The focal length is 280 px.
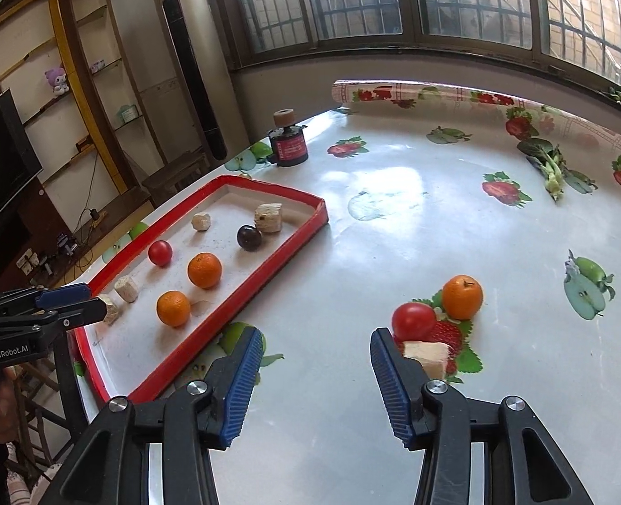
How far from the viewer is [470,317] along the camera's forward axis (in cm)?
18.8

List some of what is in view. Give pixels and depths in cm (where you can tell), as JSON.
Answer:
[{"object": "beige chunk", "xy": [430, 357], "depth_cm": 15.8}, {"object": "red-rimmed white tray", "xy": [262, 267], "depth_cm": 24.3}, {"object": "leafy green vegetable", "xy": [548, 163]}, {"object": "tomato", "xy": [413, 320], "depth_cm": 18.1}]

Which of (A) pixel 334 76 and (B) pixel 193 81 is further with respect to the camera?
(B) pixel 193 81

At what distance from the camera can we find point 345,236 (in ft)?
0.973

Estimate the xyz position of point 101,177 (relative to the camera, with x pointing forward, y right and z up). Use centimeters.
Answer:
(158.4, -154.2, 56.5)

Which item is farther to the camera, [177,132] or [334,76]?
[177,132]

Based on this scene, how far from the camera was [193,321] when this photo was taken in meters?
0.247

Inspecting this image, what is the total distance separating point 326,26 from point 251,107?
884 mm

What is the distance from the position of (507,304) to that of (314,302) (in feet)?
0.568

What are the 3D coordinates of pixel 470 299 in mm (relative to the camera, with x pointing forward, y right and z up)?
(182, 119, -34)

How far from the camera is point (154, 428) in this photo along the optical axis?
0.060 metres

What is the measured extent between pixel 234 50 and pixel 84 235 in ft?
5.615

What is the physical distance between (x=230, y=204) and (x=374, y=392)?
0.317 metres

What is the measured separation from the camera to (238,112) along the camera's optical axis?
1853 millimetres

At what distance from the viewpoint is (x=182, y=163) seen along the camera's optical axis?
5.016 feet

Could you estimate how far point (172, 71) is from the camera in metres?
1.562

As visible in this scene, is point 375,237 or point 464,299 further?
point 375,237

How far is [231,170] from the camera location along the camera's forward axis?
1.488ft
